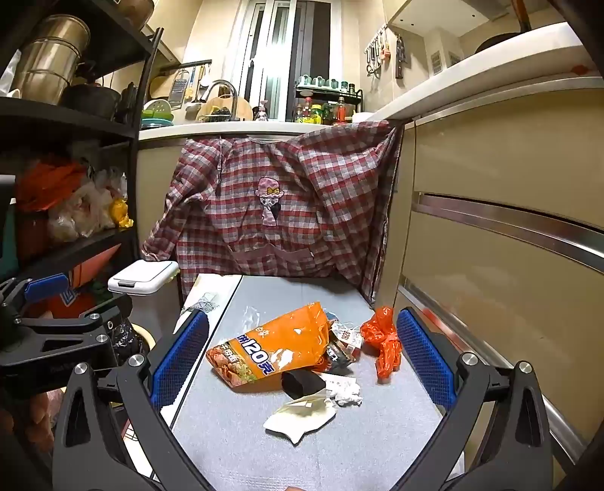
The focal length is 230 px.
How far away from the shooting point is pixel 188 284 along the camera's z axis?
2.460ft

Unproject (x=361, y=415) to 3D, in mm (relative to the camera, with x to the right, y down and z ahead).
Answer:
(89, 248, 270)

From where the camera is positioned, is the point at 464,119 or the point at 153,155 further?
the point at 153,155

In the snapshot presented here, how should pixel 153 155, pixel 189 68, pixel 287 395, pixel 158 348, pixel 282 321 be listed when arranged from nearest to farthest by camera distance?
pixel 158 348 → pixel 287 395 → pixel 282 321 → pixel 153 155 → pixel 189 68

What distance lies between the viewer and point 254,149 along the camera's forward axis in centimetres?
70.8

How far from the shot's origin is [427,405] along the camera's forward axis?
269 millimetres

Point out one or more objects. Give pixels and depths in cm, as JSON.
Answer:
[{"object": "knotted orange plastic bag", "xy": [383, 340], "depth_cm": 38.8}, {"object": "grey counter", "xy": [234, 434], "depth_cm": 22.6}, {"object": "crumpled white tissue", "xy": [347, 393], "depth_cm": 29.7}, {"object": "orange snack bag", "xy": [279, 347], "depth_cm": 33.7}, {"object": "torn white paper scrap", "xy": [298, 419], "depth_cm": 24.9}, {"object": "red plaid smock", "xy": [264, 196], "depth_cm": 71.9}]

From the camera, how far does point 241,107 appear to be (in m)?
1.110

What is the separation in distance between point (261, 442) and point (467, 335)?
0.320 meters

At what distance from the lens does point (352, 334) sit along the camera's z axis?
416mm

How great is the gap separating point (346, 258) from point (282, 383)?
0.388 metres

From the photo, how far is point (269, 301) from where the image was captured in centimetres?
61.1

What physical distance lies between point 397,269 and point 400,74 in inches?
36.27

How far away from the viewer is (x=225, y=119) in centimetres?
100.9

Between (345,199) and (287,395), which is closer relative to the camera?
(287,395)

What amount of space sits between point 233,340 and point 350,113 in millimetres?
1243

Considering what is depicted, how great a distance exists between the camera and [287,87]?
124.9 cm

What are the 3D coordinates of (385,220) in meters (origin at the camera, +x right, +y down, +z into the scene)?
(0.203, -0.068, 0.538)
